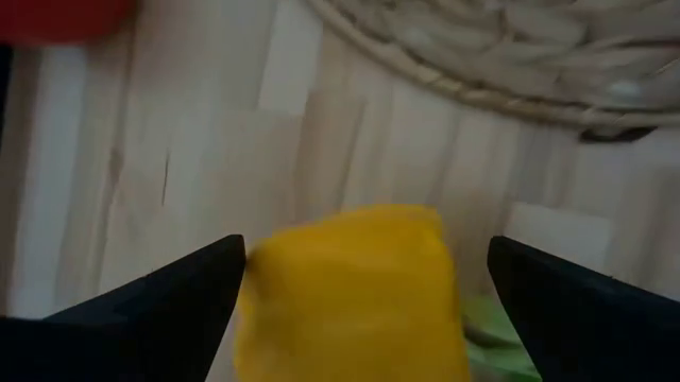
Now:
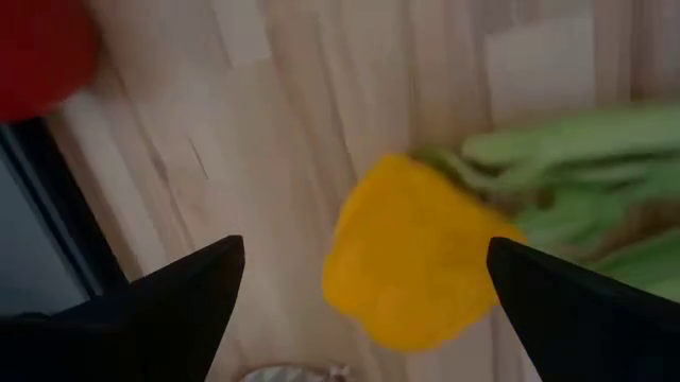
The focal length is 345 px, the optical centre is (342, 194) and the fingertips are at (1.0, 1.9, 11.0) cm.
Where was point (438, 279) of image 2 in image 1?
out of view
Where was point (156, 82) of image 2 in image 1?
[168, 79]
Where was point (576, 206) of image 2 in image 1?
out of view
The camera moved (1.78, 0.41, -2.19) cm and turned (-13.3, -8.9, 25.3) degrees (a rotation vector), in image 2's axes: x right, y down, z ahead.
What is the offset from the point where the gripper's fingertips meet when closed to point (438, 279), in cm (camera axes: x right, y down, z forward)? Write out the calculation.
In image 1: out of view, so can't triangulate
Depth by eye: about 12.1 cm
Right of the camera = (x - centre x) * depth / focal length = (438 - 342) * 12.1 / 345 = 3.4 cm
Down from the camera = (y - centre y) * depth / focal length = (279 - 194) * 12.1 / 345 = 3.0 cm
From the fingertips = (right, down, depth) - fingertips = (3.4, 3.0, 12.1) - (1.0, 1.9, 11.0) = (2.4, 1.1, 1.1) cm
Is that point where the fingertips would close? maybe
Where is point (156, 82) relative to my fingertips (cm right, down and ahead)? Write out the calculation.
In image 1: (168, 79)
Lens distortion: small
Corrected for the turn = (168, 79) rotated by (13.3, 8.9, -25.3) degrees = (170, 75)
Shift in x = 170 - 156 = 14 px
Pixels from centre = 170 - 342 = -172 px
Depth = (focal length * move right - pixels from centre * move ahead) / shift = (345 * 1.78 - (-172) * (-2.19)) / 14 = (614.1 - 376.68) / 14 = 237.42 / 14 = 17.0 cm
Right of the camera = (x - centre x) * depth / focal length = (156 - 342) * 17.0 / 345 = -9.2 cm
Down from the camera = (y - centre y) * depth / focal length = (82 - 194) * 17.0 / 345 = -5.5 cm
From the fingertips = (right, down, depth) - fingertips = (-9.2, -5.5, 17.0) - (1.0, 1.9, 11.0) = (-10.2, -7.4, 6.0) cm
Is that point where the fingertips would close? no
